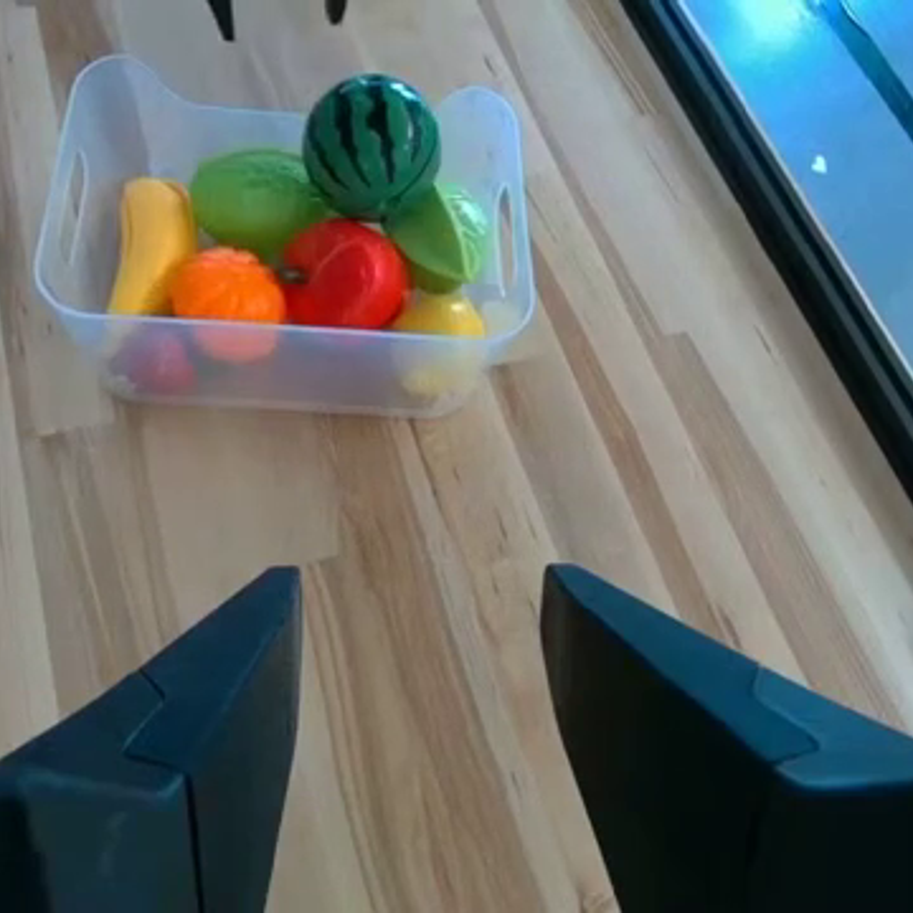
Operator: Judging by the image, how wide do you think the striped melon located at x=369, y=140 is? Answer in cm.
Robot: 6.1
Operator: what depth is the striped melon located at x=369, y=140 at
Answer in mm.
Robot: 353
